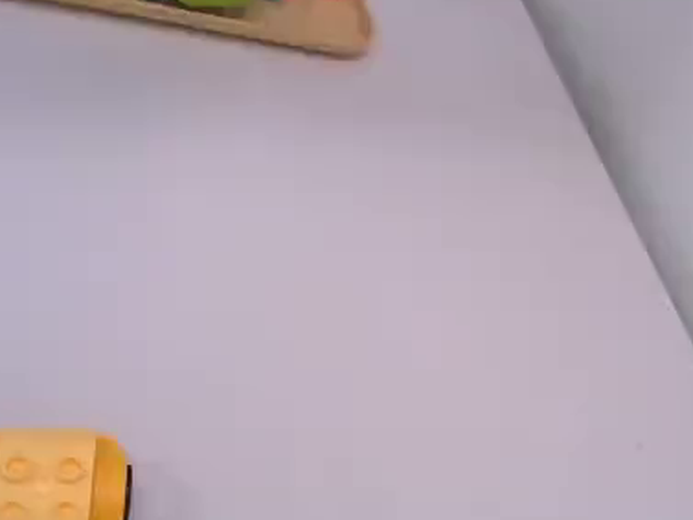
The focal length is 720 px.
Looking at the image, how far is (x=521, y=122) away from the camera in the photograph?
1.865 ft

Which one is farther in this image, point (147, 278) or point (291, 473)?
point (147, 278)

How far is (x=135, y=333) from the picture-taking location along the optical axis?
33.9cm

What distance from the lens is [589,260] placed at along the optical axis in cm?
49.1

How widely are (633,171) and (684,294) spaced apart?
0.386 feet

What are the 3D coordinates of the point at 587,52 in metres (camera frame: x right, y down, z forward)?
(0.218, -0.187, 0.649)

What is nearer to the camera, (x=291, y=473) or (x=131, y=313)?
(x=291, y=473)

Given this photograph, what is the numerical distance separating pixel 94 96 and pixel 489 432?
28.7 cm

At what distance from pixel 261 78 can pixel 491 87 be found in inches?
7.82

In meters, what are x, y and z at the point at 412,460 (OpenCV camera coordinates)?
(0.032, 0.097, 0.343)

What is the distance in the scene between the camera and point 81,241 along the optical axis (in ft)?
1.185

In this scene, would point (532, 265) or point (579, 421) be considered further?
point (532, 265)

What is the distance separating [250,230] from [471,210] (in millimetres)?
155

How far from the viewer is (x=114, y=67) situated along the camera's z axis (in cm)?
44.6

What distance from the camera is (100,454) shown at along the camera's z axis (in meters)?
0.264

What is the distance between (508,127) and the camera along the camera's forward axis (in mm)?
556

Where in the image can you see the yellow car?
(41, 493)

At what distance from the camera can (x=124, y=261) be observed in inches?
14.22
